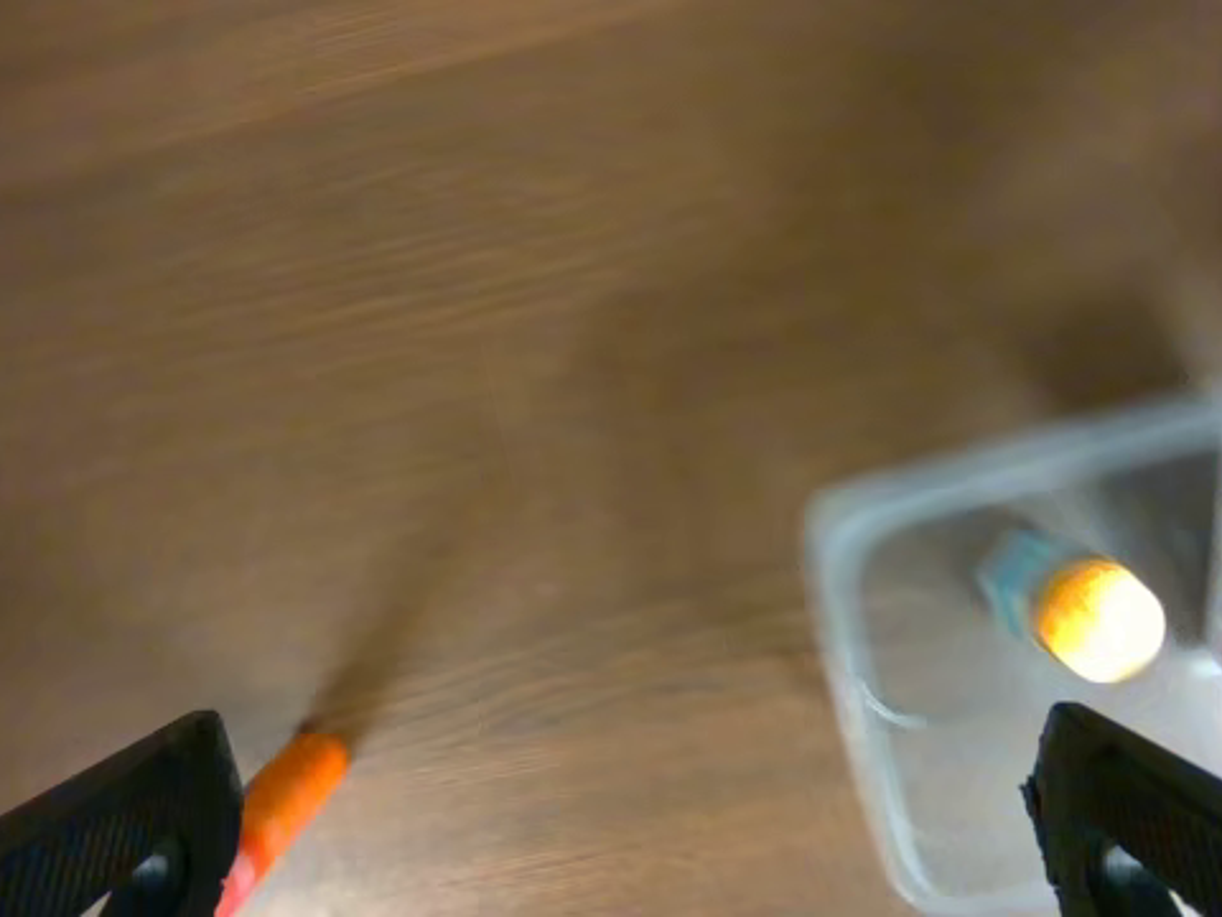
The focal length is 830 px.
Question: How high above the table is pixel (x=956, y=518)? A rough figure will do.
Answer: 0 mm

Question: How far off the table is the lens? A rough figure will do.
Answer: 343 mm

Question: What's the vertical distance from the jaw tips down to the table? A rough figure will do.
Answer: 251 mm

